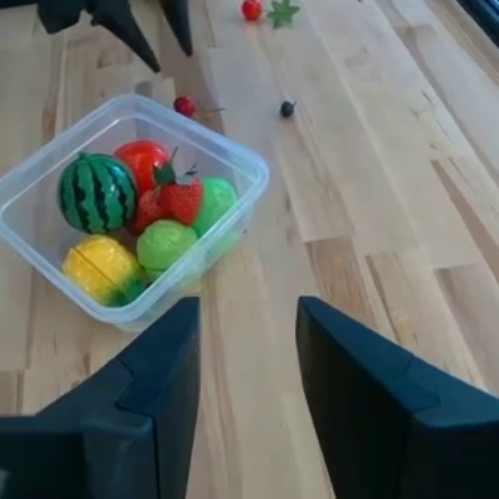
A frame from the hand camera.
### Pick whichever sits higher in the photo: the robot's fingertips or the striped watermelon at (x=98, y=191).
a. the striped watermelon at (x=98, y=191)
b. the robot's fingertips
a. the striped watermelon at (x=98, y=191)

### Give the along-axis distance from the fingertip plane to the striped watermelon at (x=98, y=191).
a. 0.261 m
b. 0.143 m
a. 0.261 m

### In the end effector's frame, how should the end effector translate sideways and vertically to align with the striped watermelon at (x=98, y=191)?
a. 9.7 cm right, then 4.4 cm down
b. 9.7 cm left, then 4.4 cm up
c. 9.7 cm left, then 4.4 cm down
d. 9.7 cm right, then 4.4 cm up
c. 9.7 cm left, then 4.4 cm down

